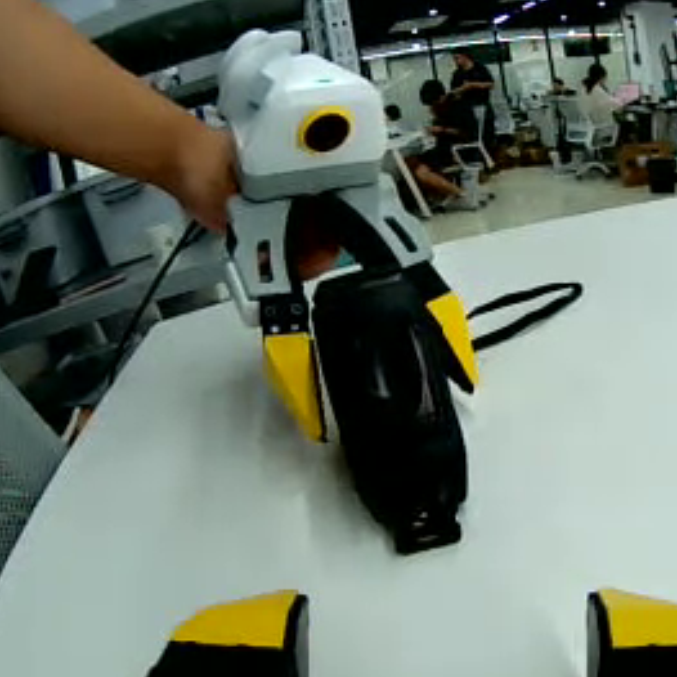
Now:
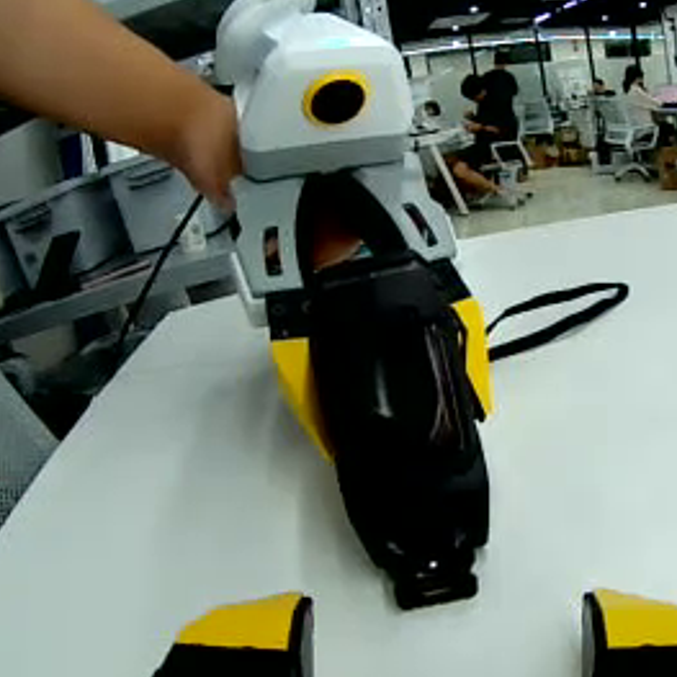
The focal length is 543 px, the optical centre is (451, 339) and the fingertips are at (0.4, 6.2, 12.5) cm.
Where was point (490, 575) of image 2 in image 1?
[474, 538]
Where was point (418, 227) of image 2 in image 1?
[399, 237]
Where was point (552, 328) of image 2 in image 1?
[513, 325]
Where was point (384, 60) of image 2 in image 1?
[366, 96]
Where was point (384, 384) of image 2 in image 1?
[382, 371]
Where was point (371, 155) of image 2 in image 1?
[355, 178]
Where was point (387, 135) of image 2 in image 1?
[370, 160]
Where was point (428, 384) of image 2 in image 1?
[415, 372]
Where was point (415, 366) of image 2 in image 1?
[405, 357]
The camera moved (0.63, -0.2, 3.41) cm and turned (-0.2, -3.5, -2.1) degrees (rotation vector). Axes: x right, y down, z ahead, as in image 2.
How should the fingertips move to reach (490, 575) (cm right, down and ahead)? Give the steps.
Match in image 1: (474, 538)
Lens distortion: too large to triangulate
Depth ~ 15.2 cm
Right of the camera ~ 1.2 cm
Down from the camera ~ 7.1 cm
Offset = (right, down, depth) - fingertips = (1.2, 7.1, 15.2) - (0.4, 6.2, 12.5) = (0.8, 0.9, 2.7) cm
Would closing now pinch that exact spot? no
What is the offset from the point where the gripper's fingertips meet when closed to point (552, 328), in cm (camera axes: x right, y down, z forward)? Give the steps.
Match in image 1: (513, 325)
Lens distortion: small
Corrected for the turn = (513, 325) rotated by (0.2, 3.5, 2.1) degrees = (547, 326)
Shift in x = 547 - 552 = -5 px, too small to triangulate
Depth ~ 29.9 cm
Right of the camera = (x - centre x) * depth / focal length = (552 - 451) * 29.9 / 543 = 5.6 cm
Down from the camera = (y - centre y) * depth / focal length = (328 - 339) * 29.9 / 543 = -0.6 cm
Offset = (right, down, depth) - fingertips = (5.6, -0.6, 29.9) - (0.4, 6.2, 12.5) = (5.2, -6.8, 17.4) cm
Would closing now pinch that exact spot? no
